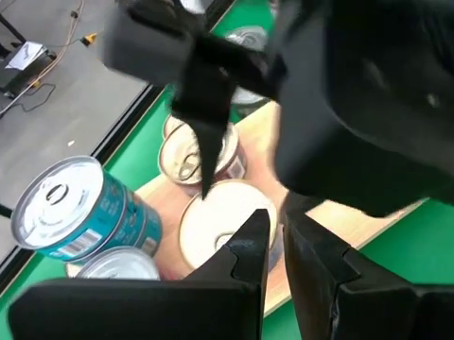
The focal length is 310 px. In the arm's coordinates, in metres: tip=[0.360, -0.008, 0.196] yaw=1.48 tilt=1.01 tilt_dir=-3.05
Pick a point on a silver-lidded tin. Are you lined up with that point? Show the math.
Silver-lidded tin: pixel (123, 263)
Spot straight below the gripper: (317, 327)
Gap right in the image ~ -0.133 m
Gap up in the image ~ 0.033 m
Image right, in the arm's axes = (cos(yaw), sin(yaw)) = (cos(1.48), sin(1.48)) = (0.091, 0.996)
Image up, in the arm's axes = (-sin(yaw), cos(yaw)) = (-0.996, 0.091)
Move = gap right * image right + gap up * image up = -0.133 * (0.091, 0.996) + 0.033 * (-0.996, 0.091) = (-0.045, -0.129) m
New position = tip + move = (0.360, -0.008) + (-0.045, -0.129) = (0.315, -0.137) m
Distance to move = sqrt((-0.045)**2 + (-0.129)**2) = 0.137 m
Lined up (within 0.02 m)? 0.137 >= 0.02, so no
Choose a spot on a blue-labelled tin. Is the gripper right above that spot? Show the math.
Blue-labelled tin: pixel (71, 212)
Spot straight below the gripper: (317, 327)
Gap right in the image ~ -0.168 m
Gap up in the image ~ 0.065 m
Image right, in the arm's axes = (cos(yaw), sin(yaw)) = (cos(1.48), sin(1.48)) = (0.091, 0.996)
Image up, in the arm's axes = (-sin(yaw), cos(yaw)) = (-0.996, 0.091)
Move = gap right * image right + gap up * image up = -0.168 * (0.091, 0.996) + 0.065 * (-0.996, 0.091) = (-0.080, -0.161) m
New position = tip + move = (0.360, -0.008) + (-0.080, -0.161) = (0.280, -0.169) m
Distance to move = sqrt((-0.080)**2 + (-0.161)**2) = 0.180 m
Lined up (within 0.02 m)? 0.180 >= 0.02, so no
